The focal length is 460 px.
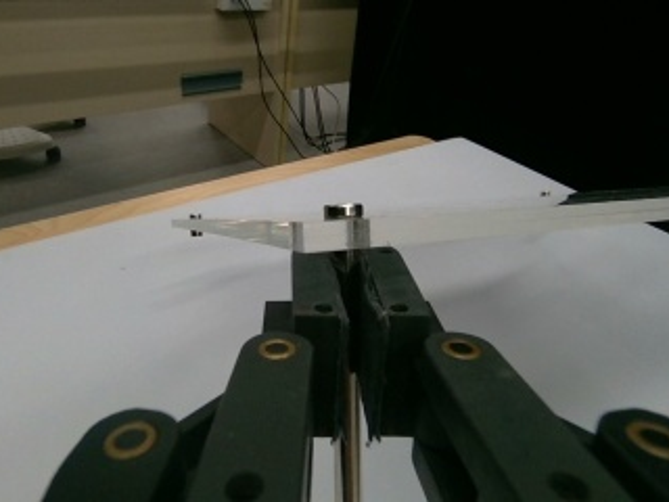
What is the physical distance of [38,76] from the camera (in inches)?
42.74

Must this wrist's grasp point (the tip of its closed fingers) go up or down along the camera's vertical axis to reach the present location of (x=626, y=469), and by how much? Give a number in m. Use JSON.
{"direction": "down", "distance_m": 0.017}

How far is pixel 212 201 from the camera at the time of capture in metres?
0.406

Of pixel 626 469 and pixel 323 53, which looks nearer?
pixel 626 469

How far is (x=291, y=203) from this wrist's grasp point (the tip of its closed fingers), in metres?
0.314

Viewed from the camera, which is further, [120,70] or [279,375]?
[120,70]

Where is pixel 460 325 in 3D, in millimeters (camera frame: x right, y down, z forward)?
(86, 51, 321)

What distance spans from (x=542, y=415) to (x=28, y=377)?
0.272 metres

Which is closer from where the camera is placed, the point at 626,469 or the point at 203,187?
the point at 626,469

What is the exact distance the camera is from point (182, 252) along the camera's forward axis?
34.5cm

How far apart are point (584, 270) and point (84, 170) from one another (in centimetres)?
163.8

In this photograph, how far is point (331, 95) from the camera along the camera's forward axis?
185.3cm

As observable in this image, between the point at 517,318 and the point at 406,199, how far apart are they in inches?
6.60

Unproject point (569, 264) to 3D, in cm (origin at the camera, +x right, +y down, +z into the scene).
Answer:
(19.7, 1.1, 40.0)

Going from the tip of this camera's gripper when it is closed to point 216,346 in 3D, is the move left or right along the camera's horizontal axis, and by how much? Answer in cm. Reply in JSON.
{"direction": "left", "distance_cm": 7.3}

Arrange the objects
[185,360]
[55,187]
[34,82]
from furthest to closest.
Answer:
[55,187] → [34,82] → [185,360]

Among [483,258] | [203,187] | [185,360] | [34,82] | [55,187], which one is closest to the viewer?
[185,360]

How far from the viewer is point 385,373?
75 millimetres

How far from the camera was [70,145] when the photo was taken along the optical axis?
1.700 meters

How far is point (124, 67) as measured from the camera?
1.207 m

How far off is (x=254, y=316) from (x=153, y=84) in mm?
1212

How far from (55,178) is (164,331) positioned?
1.509m

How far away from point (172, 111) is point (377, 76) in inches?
42.73

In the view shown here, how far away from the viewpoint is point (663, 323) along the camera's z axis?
1.159 feet

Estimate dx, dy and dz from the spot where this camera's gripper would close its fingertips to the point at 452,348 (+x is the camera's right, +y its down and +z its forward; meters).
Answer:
(0.018, 0.007, -0.045)

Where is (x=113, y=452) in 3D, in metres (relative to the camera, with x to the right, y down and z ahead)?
(-0.025, 0.023, 0.050)

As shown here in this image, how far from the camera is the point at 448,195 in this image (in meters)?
0.476
